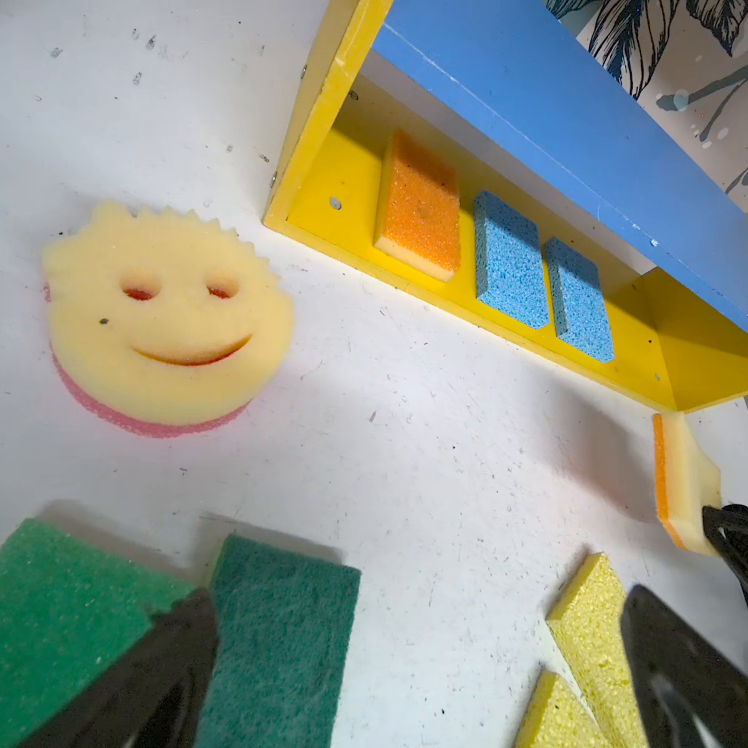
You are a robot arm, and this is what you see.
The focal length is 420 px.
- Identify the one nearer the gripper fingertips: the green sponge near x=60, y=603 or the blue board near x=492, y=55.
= green sponge
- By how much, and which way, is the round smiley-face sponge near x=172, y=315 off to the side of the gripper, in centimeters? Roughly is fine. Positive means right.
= -11
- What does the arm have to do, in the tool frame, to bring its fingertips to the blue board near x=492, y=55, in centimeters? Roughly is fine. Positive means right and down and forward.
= [5, -13, 23]
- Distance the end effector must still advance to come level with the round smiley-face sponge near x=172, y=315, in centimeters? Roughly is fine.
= 12
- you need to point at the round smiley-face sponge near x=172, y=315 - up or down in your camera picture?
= up
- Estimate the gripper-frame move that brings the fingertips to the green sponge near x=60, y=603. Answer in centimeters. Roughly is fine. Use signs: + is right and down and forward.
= [-13, 5, 4]
